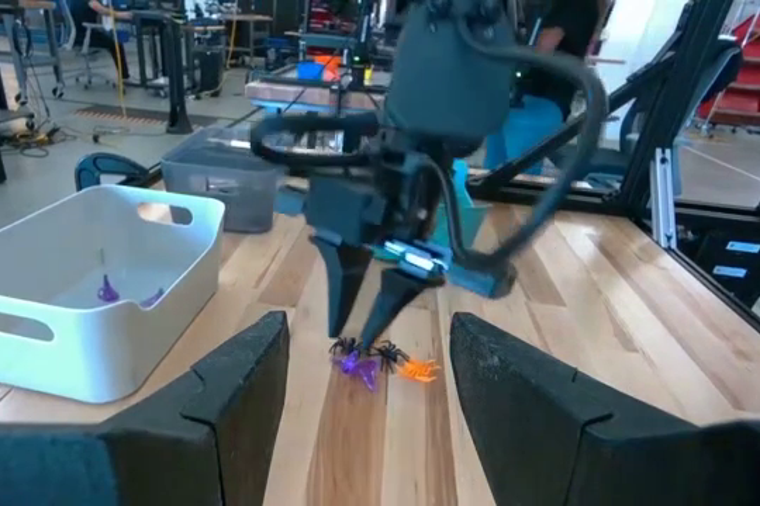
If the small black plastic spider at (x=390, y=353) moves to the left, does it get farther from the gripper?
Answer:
nope
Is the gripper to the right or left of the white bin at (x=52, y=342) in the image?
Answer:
right
